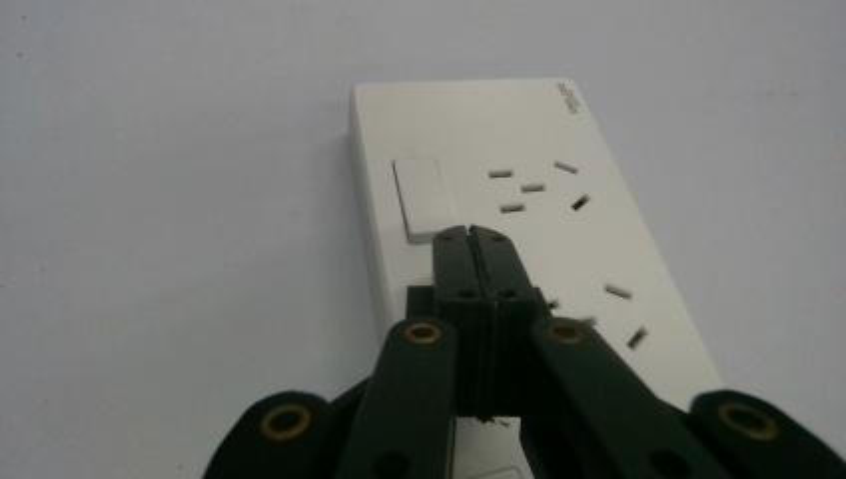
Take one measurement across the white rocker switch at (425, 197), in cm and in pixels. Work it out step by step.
Physical size ~ 1.4 cm
Edge pixels: (402, 202), (447, 193)
Size in the image = sqrt((447 - 402)**2 + (202 - 193)**2) = 46 px
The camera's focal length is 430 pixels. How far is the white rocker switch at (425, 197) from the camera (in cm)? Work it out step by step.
Distance = focal length * physical size / size in the image = 430 * 1.4 / 46 = 13.1 cm
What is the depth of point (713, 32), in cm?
23.8
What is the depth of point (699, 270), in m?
0.160
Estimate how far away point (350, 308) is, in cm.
13.4
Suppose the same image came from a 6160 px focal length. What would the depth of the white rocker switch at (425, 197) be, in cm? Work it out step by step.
Distance = focal length * physical size / size in the image = 6160 * 1.4 / 46 = 187.5 cm
